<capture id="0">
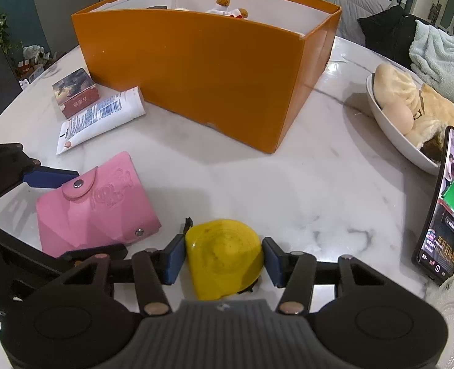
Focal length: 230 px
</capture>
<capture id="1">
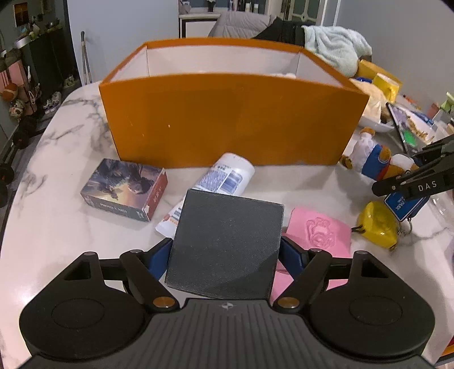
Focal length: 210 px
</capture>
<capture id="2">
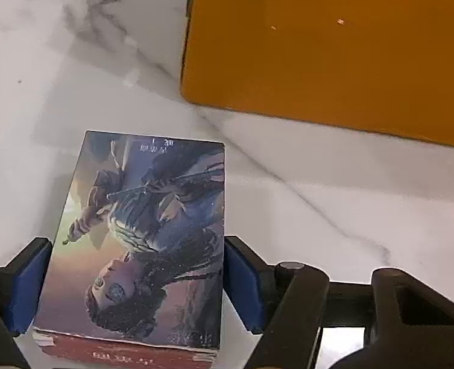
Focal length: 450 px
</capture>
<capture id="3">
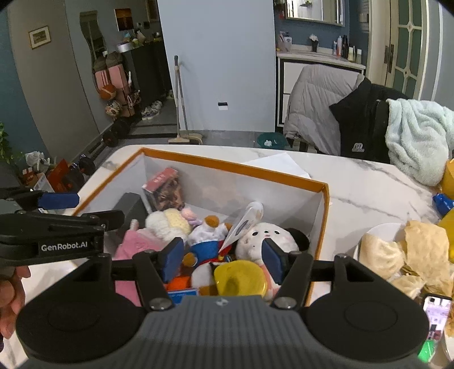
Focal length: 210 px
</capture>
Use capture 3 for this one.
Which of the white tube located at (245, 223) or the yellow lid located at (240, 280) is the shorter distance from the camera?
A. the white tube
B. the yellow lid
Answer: B. the yellow lid
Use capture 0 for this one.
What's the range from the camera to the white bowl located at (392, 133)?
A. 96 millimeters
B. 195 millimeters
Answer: B. 195 millimeters
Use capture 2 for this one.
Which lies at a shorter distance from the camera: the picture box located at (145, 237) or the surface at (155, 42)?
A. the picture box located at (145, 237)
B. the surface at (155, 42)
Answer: A. the picture box located at (145, 237)
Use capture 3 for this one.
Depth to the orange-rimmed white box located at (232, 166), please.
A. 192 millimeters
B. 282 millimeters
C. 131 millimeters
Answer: B. 282 millimeters
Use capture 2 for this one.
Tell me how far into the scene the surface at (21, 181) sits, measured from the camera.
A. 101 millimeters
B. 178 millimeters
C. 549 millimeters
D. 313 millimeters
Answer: B. 178 millimeters
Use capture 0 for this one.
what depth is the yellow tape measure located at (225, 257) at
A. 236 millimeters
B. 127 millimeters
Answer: B. 127 millimeters
